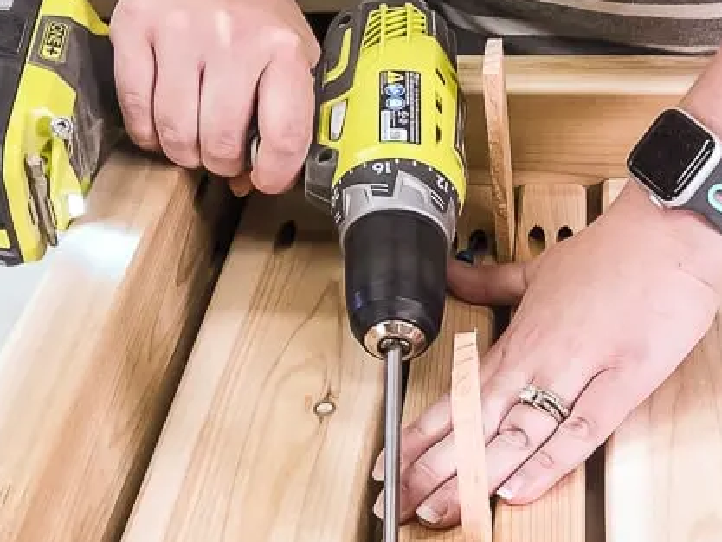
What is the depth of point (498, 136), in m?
0.794
